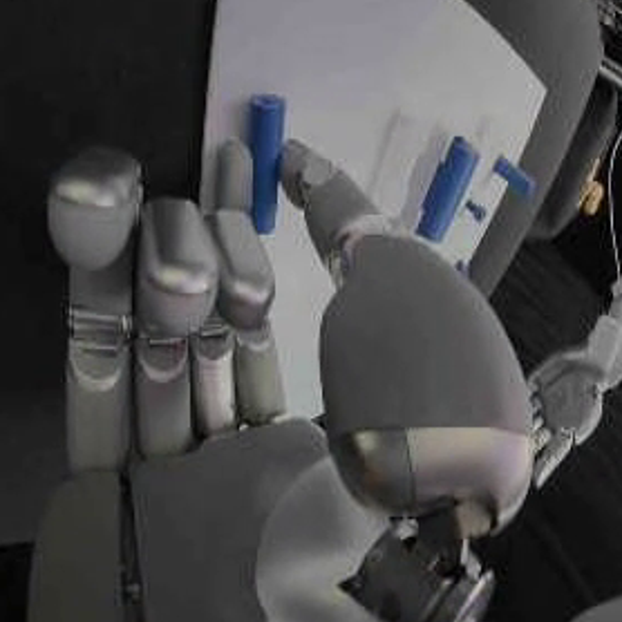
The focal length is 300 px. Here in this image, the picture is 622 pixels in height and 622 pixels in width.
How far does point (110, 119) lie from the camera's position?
0.260 feet

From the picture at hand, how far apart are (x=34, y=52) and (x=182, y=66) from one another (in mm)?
52

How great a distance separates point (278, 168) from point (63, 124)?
8.5 cm

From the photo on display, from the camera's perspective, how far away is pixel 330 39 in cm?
10.1

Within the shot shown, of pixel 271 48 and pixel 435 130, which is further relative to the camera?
pixel 435 130

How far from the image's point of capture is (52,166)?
0.08 metres

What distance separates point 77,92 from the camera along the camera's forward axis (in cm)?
6.7

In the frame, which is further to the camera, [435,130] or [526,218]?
[526,218]

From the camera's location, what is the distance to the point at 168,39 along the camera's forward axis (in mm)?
74

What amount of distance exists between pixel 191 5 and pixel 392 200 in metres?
0.15

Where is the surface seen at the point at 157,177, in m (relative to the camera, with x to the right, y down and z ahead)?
(-0.061, -0.041, 0.104)

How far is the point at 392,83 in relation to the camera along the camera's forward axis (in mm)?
132

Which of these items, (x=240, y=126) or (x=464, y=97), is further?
(x=464, y=97)

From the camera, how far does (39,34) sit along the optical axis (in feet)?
0.16

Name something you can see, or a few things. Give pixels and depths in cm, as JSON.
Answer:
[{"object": "small blue cylinder", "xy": [265, 159], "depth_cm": 11.3}]

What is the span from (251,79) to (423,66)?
0.10m

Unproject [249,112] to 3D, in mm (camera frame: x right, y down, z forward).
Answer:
(-23, -61, 104)

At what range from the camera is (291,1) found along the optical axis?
0.274ft
